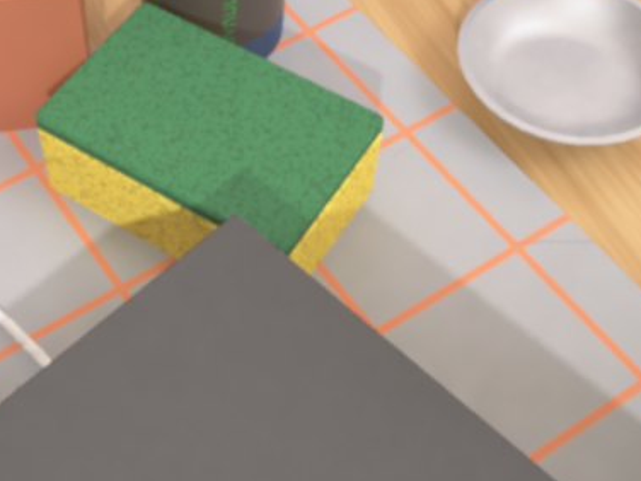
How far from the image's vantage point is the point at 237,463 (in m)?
0.270

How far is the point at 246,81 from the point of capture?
371 mm

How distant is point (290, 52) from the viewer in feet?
1.417

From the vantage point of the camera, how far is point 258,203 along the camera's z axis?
1.132ft

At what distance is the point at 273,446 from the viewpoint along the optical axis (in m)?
0.273

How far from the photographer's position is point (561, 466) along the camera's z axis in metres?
0.348

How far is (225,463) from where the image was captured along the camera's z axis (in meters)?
0.270
